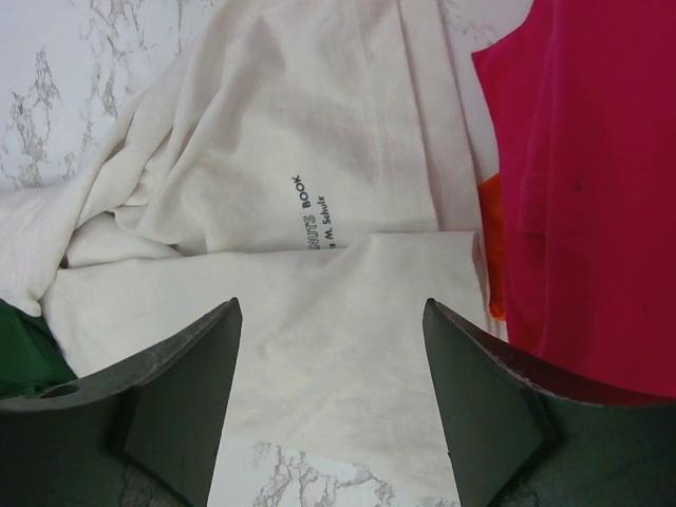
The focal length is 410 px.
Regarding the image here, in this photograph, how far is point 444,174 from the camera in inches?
8.30

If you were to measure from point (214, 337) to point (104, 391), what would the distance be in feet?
0.152

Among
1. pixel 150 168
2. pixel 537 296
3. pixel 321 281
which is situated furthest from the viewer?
pixel 150 168

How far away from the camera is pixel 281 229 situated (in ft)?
0.832

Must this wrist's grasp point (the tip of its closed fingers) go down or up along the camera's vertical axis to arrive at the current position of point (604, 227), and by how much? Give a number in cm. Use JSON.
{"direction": "up", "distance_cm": 2.9}

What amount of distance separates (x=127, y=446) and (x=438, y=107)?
0.200m

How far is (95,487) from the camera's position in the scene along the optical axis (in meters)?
0.064

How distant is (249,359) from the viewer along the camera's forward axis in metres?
0.265

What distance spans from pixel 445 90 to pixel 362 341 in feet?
0.464

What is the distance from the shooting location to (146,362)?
92 mm

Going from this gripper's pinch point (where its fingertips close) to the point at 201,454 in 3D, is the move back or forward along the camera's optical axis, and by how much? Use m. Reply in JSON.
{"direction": "back", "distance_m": 0.042}

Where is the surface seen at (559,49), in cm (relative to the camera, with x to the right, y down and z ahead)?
(7.3, -6.7, 13.3)

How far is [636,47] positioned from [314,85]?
0.161 metres

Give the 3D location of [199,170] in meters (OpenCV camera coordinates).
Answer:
(-0.089, -0.055, 0.269)

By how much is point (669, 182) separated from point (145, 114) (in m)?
0.273

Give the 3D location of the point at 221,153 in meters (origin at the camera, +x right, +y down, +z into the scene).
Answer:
(-0.074, -0.065, 0.267)

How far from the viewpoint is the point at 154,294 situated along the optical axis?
0.292 m

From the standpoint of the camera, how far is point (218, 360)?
121 millimetres

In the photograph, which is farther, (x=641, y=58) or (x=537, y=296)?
(x=537, y=296)

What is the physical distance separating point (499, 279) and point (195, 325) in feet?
0.459

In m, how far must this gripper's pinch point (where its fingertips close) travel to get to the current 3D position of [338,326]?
0.093

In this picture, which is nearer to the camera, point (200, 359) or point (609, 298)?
point (200, 359)

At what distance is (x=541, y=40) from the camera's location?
16.6cm

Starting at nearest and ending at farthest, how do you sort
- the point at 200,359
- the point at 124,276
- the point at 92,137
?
1. the point at 200,359
2. the point at 124,276
3. the point at 92,137

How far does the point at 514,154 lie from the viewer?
0.594 feet

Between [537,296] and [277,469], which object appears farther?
[277,469]

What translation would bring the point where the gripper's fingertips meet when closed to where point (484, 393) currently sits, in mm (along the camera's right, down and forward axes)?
(35, 10, -58)
